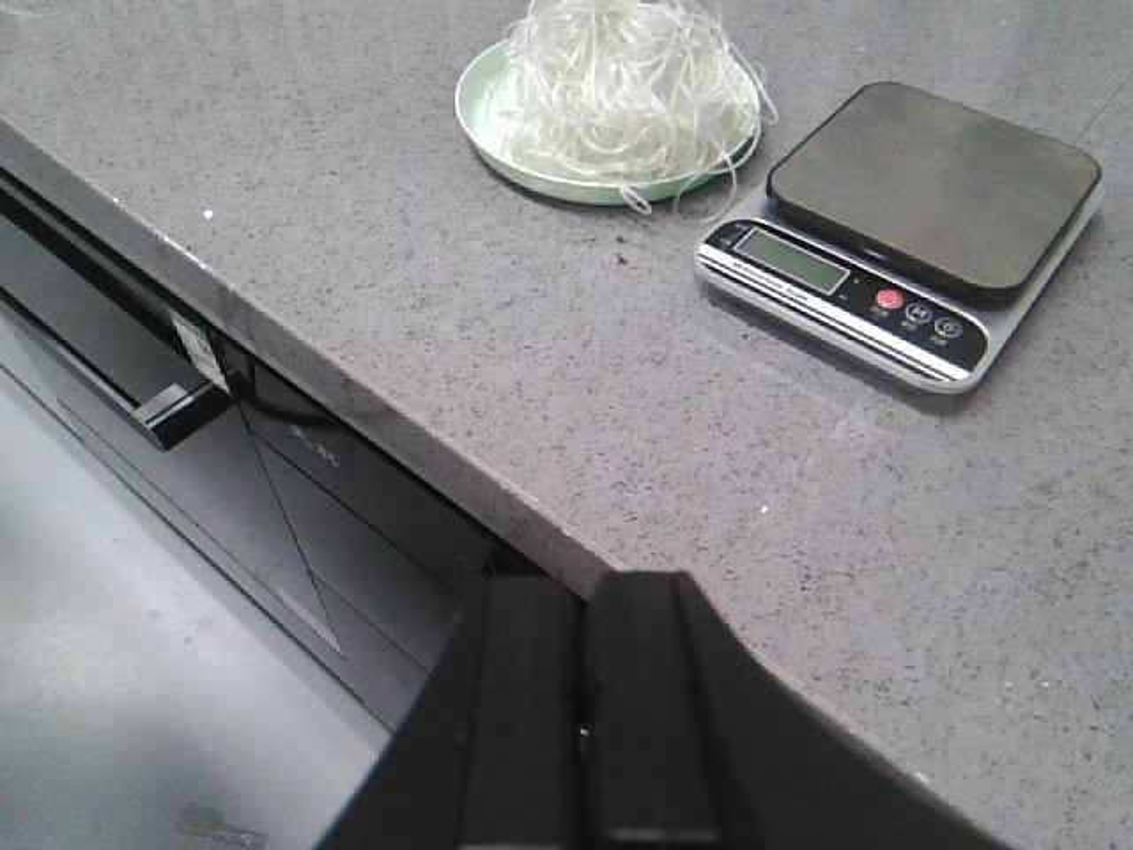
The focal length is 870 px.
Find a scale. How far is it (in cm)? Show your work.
Location: (910, 231)
Edge pixels: (781, 161), (1039, 290)
Apparent size = √((1039 − 781)² + (290 − 161)²) = 288 px
True size ≈ 14.1 cm
Distance = focal length × true size / apparent size = 870 × 14.1 / 288 = 42.6 cm
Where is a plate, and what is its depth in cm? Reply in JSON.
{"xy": [485, 84], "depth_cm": 55.5}
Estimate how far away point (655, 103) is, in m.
0.456
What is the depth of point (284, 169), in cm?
51.4
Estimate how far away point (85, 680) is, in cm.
116.1
